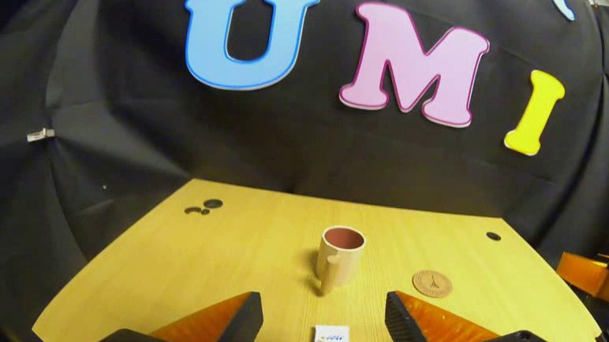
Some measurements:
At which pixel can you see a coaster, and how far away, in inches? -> (431,284), 16.4 in
